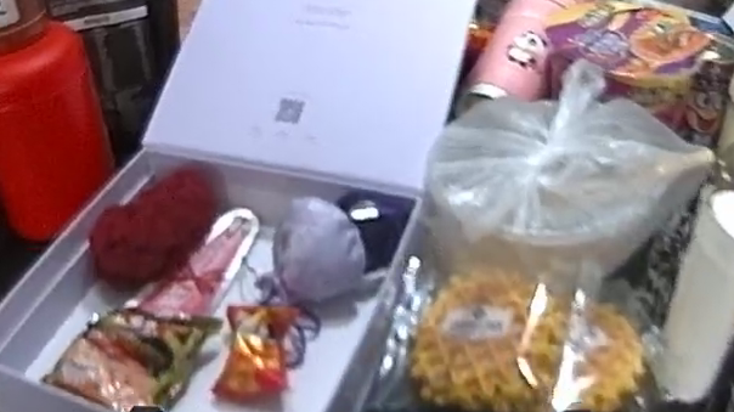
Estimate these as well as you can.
In a swap of the red crocheted heart and the lavender sachet at (317,250), is the red crocheted heart's trip across the image toward the left or right? Right
Trimming a strip off just one side edge, which side, left or right, would you crop to cut out the lavender sachet at (317,250) but keep the red crocheted heart? Right
To keep a napkin apart from the open lavender gift box at (38,396), which side of the photo, left or right, should it be placed on? Right
